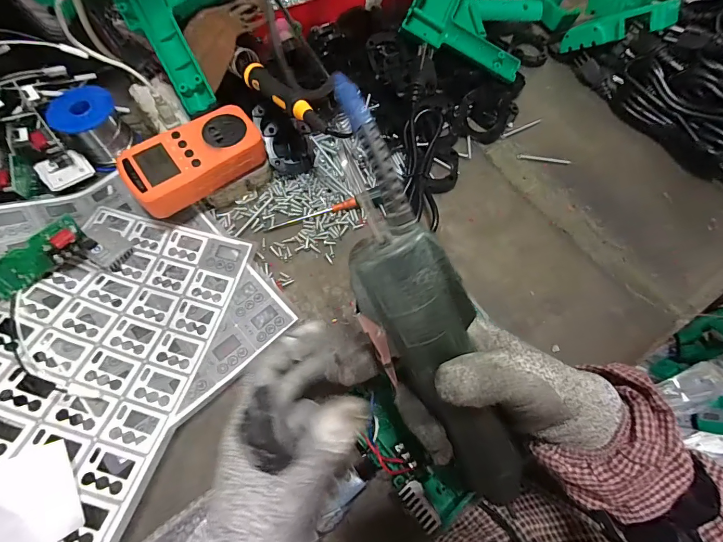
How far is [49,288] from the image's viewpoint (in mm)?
324

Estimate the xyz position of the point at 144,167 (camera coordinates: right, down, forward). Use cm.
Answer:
(-19.7, -9.4, 33.8)

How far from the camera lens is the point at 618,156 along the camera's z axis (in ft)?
1.455

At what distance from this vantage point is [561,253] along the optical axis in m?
0.393

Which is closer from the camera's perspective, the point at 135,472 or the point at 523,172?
the point at 135,472

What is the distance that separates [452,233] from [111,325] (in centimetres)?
33.9

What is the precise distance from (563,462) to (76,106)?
1.749 feet

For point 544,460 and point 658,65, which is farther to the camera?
point 658,65

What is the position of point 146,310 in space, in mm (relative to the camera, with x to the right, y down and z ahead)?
(-198, 36, 341)

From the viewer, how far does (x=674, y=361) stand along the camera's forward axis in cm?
82.7

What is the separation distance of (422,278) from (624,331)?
11.55 inches

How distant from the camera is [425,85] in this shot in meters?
0.439

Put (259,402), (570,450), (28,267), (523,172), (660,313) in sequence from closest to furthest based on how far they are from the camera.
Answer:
(259,402) < (570,450) < (28,267) < (660,313) < (523,172)

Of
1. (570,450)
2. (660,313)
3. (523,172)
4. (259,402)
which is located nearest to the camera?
(259,402)

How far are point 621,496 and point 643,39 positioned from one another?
0.506 metres

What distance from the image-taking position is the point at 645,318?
361 millimetres

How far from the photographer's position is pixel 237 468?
0.196 m

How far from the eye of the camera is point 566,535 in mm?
392

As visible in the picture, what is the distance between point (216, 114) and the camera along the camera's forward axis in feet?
1.203

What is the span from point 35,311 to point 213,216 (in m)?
0.167

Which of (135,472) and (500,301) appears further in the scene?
(500,301)

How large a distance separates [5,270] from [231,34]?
0.300 metres

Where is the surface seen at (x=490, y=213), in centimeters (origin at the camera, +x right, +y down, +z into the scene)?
(14.2, -6.4, 40.8)
